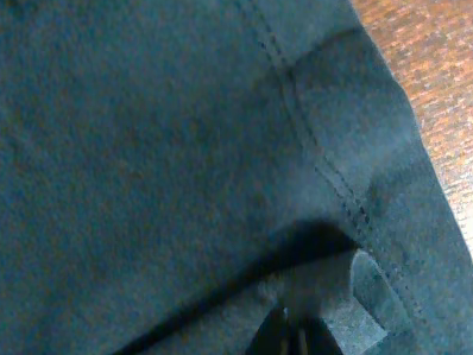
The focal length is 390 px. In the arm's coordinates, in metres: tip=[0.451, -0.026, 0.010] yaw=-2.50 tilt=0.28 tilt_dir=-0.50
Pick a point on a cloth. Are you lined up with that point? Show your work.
Cloth: pixel (170, 152)
Going straight down, the gripper lands at: (296, 308)
Gap right in the image ~ -0.037 m
Gap up in the image ~ 0.042 m
Image right, in the arm's axes = (cos(yaw), sin(yaw)) = (cos(-2.50), sin(-2.50)) = (-0.801, -0.598)
Image up, in the arm's axes = (-sin(yaw), cos(yaw)) = (0.598, -0.801)
Move = gap right * image right + gap up * image up = -0.037 * (-0.801, -0.598) + 0.042 * (0.598, -0.801) = (0.055, -0.012) m
New position = tip + move = (0.451, -0.026) + (0.055, -0.012) = (0.506, -0.038) m
Distance to move = sqrt(0.055**2 + (-0.012)**2) = 0.056 m
Lined up (within 0.02 m)? 0.056 >= 0.02, so no
